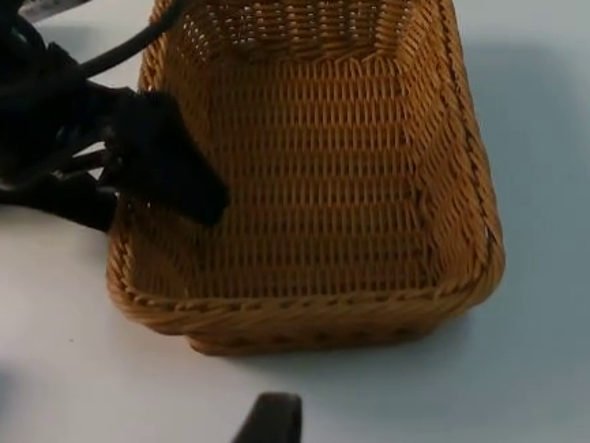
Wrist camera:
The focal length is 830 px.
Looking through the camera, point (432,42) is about 0.54 meters away.
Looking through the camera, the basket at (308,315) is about 0.39 meters away.
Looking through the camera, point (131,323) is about 0.47 meters away.
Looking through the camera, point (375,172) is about 0.53 meters away.
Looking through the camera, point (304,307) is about 0.39 meters away.
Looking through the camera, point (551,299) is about 0.46 meters away.
